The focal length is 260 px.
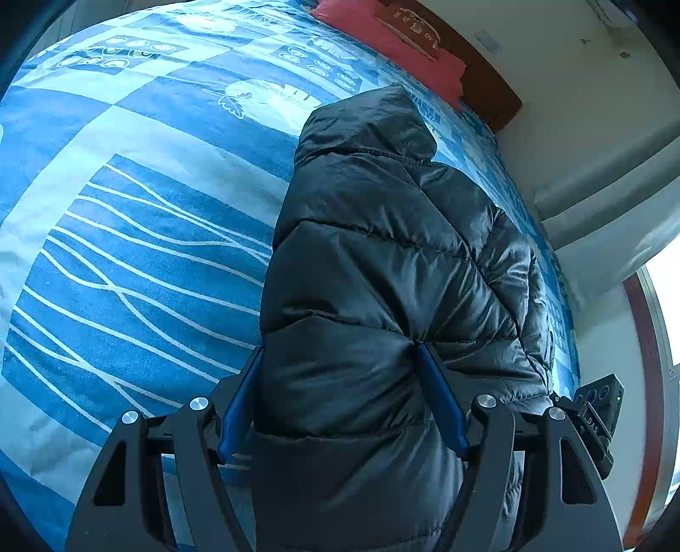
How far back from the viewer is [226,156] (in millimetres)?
147

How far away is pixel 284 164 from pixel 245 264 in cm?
8.9

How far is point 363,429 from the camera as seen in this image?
9.3 centimetres

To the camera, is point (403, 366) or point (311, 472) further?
point (403, 366)

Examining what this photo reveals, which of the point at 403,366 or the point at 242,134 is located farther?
the point at 242,134

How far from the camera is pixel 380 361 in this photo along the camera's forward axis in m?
0.104

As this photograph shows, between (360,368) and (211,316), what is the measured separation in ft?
0.239

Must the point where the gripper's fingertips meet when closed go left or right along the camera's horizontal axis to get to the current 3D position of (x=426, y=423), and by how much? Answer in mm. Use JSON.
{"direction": "right", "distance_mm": 37}

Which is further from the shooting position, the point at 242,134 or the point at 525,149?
the point at 525,149

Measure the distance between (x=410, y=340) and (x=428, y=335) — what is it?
11 mm

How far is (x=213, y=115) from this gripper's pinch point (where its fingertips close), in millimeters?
193

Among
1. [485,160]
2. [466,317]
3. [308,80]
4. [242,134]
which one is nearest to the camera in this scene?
[466,317]

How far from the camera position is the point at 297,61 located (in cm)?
26.4

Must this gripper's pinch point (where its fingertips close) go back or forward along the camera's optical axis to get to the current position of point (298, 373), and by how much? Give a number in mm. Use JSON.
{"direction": "back", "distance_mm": 33}

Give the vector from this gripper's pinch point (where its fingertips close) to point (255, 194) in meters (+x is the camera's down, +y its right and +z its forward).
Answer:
(-0.091, -0.055, 0.020)

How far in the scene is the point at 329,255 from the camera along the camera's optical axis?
109 mm

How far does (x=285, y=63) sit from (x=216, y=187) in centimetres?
25.8

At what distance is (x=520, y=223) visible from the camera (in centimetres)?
60.6

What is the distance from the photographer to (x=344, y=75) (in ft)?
1.083

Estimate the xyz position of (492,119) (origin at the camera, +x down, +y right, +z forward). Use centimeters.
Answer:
(-103.7, 93.3, 119.7)

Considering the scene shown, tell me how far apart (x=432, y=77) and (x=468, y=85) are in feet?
1.653

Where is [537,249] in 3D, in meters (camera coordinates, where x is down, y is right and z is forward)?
(-0.103, 0.574, 0.614)

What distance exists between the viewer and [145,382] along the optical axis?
8.1 cm

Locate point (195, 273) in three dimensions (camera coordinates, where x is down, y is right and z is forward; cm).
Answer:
(-0.5, -7.3, 11.4)

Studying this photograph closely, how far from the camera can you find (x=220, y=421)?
63 millimetres

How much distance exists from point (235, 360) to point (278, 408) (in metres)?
0.033

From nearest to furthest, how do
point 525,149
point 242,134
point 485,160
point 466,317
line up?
point 466,317, point 242,134, point 485,160, point 525,149
